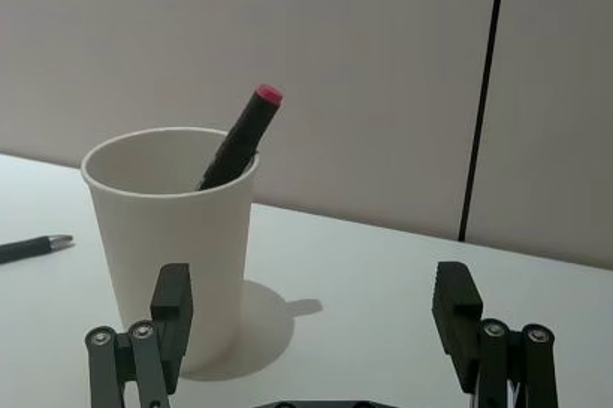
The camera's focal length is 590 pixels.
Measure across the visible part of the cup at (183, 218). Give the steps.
Real size ~ 12.8 cm
Edge pixels: (159, 128), (220, 355)
Size in the image = sqrt((220 - 159)**2 + (355 - 128)**2) = 235 px
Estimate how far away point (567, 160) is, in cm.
39.6
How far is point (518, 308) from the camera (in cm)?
36.8
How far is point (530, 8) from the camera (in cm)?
36.8
